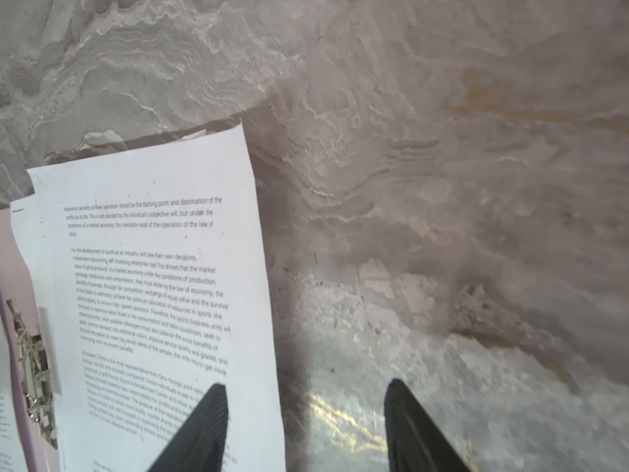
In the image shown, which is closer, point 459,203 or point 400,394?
point 400,394

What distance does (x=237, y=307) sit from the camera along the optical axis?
15.0 centimetres

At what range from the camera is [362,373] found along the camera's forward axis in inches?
5.11

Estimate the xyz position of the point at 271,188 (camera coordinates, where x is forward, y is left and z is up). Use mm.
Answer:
(138, 21, 21)

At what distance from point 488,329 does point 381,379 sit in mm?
46

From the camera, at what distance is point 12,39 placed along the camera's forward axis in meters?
0.22

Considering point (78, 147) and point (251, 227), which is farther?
point (78, 147)

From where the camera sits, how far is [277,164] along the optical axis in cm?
13.6

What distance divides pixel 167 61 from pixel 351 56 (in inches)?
4.17

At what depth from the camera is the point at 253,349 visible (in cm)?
14.9

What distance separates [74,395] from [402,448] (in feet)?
0.86

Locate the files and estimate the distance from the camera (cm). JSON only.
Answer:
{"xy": [156, 293], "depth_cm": 17.1}

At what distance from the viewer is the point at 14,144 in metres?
0.23

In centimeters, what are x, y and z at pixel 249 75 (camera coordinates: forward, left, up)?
(13.7, 3.2, 7.2)

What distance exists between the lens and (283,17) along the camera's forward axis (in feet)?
0.42

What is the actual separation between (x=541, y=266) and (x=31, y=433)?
1.351 feet

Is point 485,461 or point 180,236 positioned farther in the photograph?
point 180,236

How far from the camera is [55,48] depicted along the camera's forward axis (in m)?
0.20
